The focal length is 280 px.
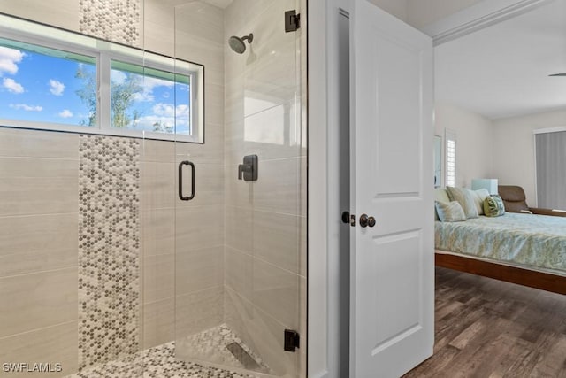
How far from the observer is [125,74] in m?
1.85

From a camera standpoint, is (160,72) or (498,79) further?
(498,79)

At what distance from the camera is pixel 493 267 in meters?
2.85

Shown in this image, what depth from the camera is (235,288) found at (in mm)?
1869

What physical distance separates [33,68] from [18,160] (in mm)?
554

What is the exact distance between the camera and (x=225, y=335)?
1.81m

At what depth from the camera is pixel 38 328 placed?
1.55m

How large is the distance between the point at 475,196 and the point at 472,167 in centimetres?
191

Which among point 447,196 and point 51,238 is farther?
point 447,196

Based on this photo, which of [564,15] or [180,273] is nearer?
[180,273]

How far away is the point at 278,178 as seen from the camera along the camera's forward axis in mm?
1591

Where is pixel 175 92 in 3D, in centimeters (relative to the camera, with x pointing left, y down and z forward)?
(67, -61, 178)

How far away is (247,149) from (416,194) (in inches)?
41.7

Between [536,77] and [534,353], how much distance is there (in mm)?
3712

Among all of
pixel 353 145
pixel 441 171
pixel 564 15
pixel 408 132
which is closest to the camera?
pixel 353 145

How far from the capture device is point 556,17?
2.51 m

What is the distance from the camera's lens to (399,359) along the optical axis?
1613 millimetres

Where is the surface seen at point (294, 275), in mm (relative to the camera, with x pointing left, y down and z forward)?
(-58, 451, 1475)

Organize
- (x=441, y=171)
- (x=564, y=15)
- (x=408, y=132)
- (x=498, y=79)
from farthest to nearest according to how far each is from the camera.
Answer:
1. (x=441, y=171)
2. (x=498, y=79)
3. (x=564, y=15)
4. (x=408, y=132)

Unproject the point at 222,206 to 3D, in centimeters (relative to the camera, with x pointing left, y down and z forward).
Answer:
(40, 12, 189)

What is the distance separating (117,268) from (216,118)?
44.7 inches

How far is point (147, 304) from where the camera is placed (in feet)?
6.15

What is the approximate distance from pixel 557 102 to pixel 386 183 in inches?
222
